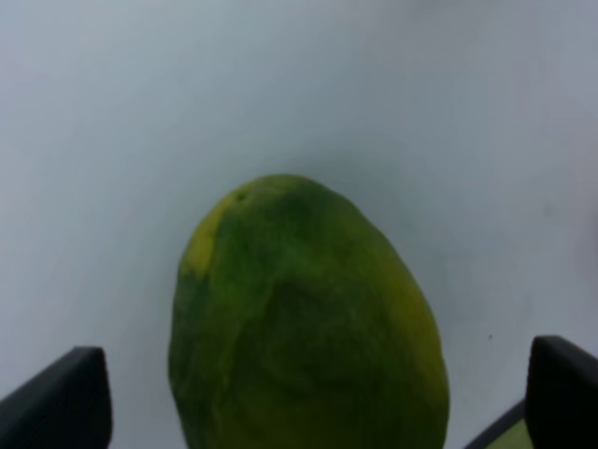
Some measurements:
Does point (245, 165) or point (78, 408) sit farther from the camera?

point (245, 165)

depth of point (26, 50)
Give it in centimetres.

12.4 cm

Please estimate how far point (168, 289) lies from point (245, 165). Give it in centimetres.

4.0 cm

